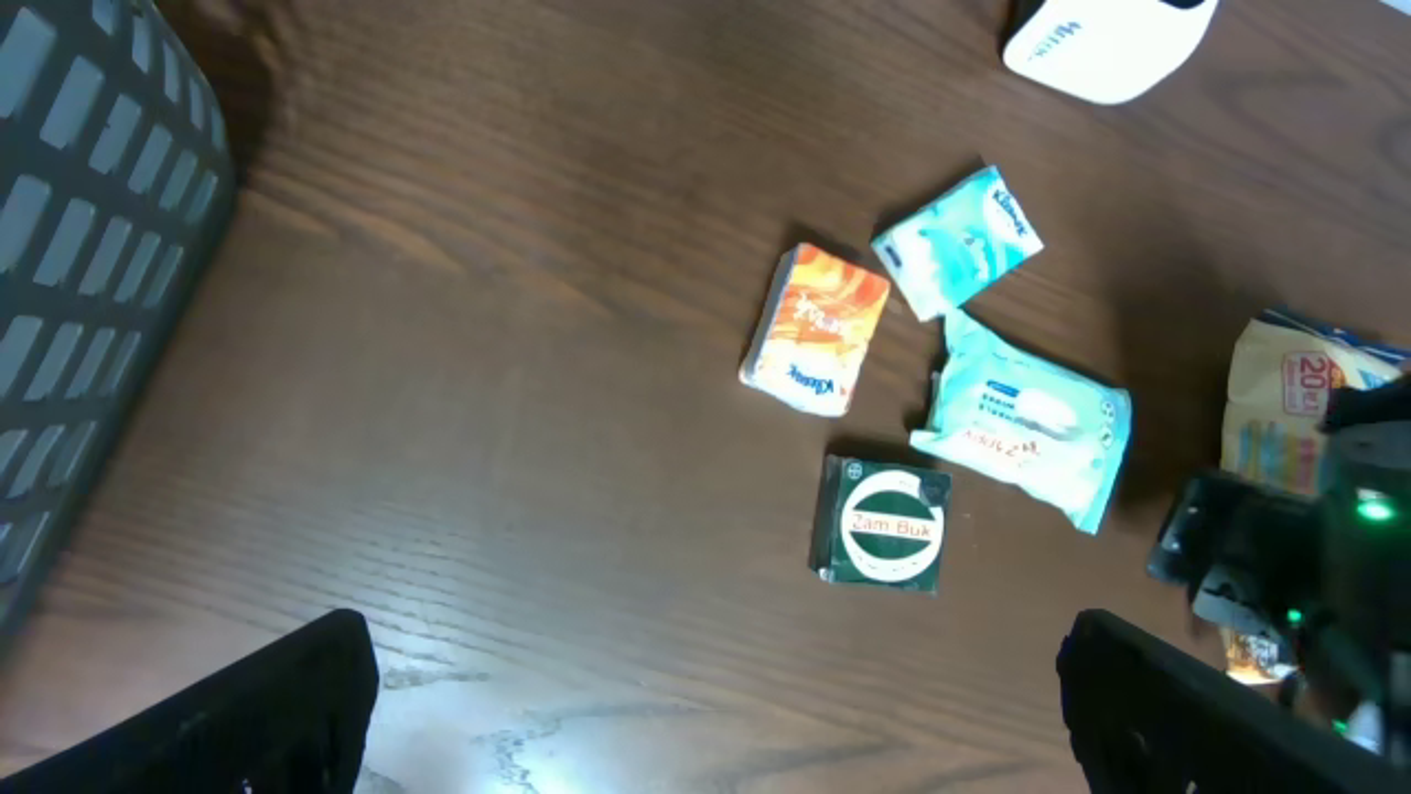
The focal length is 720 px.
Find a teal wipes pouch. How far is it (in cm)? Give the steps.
Position in the image: (1030, 426)
Edge pixels: (935, 380), (1118, 468)
Apparent size = √((1118 − 935)² + (468 − 380)²) = 203 px
True size ≈ 11.2 cm
Distance from the camera = focal length × true size / apparent size = 720 × 11.2 / 203 = 39.7 cm
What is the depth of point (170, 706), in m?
0.07
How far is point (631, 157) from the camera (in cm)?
36.1
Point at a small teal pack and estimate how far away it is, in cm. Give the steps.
Position in the image: (949, 252)
Edge pixels: (898, 284), (1019, 206)
Apparent size = √((1019 − 898)² + (284 − 206)²) = 144 px
True size ≈ 7.6 cm
Distance from the camera = focal length × true size / apparent size = 720 × 7.6 / 144 = 38.0 cm
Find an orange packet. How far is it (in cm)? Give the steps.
Position in the image: (801, 367)
Edge pixels: (789, 401), (841, 260)
Apparent size = √((841 − 789)² + (401 − 260)²) = 150 px
True size ≈ 7.4 cm
Distance from the camera = focal length × true size / apparent size = 720 × 7.4 / 150 = 35.5 cm
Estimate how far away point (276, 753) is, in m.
0.08
